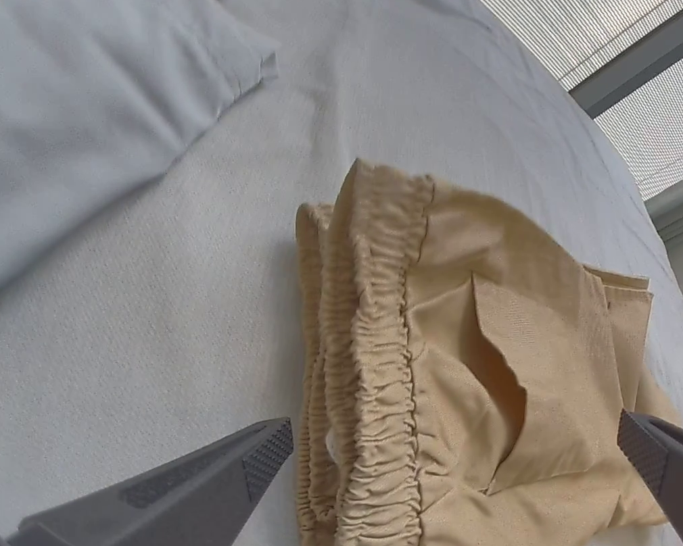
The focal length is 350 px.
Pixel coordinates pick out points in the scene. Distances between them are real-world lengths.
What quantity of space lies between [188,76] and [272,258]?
0.093m

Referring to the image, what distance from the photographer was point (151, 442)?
0.111 meters

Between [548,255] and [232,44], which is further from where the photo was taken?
[548,255]

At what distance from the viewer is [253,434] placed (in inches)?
3.55

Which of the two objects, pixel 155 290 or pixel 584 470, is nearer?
pixel 155 290

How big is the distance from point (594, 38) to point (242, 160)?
4.636 ft

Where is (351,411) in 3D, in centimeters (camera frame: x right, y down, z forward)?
(0.2, 4.6, 11.3)

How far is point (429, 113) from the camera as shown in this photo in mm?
292

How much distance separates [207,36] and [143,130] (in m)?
0.061

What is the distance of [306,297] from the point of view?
14.3 cm

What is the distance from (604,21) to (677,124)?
60.1cm

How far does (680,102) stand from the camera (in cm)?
86.9

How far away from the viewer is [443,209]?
0.462ft

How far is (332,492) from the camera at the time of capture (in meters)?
0.115

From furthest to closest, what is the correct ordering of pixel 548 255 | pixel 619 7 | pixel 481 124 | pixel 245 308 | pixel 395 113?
pixel 619 7
pixel 481 124
pixel 395 113
pixel 548 255
pixel 245 308

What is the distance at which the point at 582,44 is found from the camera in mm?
908

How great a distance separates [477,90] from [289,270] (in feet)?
1.210

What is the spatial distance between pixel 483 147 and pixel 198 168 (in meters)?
0.278

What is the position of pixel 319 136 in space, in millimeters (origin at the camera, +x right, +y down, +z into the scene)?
(-16, -82, 209)

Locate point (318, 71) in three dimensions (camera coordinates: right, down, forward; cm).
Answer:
(-2.3, -14.3, 23.3)

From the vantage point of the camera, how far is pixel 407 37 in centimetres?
33.7

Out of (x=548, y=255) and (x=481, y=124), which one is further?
(x=481, y=124)

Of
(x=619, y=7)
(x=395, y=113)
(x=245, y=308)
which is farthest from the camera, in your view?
(x=619, y=7)
